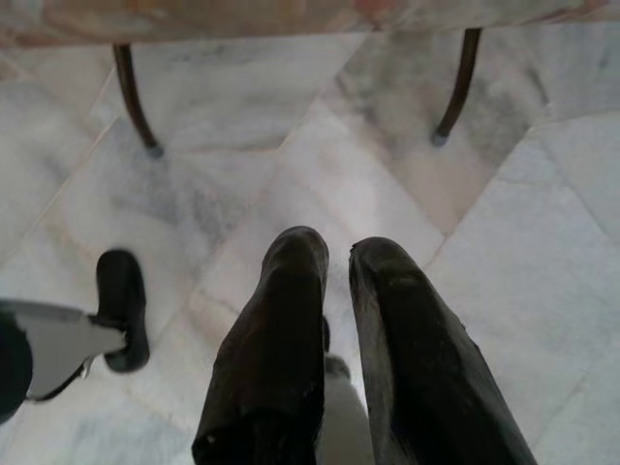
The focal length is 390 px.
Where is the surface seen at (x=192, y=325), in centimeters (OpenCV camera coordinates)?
(-18.1, 16.6, 63.8)

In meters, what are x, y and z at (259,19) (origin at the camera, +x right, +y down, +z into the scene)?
(-0.043, -0.201, 0.383)

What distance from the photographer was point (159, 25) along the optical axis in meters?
0.378

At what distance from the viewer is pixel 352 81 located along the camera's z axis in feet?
2.163

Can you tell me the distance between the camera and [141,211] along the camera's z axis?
64.7cm

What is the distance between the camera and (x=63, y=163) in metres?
0.649

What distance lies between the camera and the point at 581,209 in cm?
65.1

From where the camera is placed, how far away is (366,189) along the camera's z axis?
65.2 cm

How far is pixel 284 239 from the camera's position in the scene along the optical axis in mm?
93

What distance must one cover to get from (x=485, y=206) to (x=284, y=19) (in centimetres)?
45.6

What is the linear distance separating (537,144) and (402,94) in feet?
0.812

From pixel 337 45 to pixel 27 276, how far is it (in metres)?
0.646

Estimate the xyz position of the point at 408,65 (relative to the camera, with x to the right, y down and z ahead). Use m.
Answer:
(0.181, -0.271, 0.660)

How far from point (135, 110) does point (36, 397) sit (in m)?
0.370

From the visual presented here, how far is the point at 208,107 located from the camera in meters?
0.653

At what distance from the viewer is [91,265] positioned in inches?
25.34

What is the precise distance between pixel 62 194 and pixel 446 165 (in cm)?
64.4

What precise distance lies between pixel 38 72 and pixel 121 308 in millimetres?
421
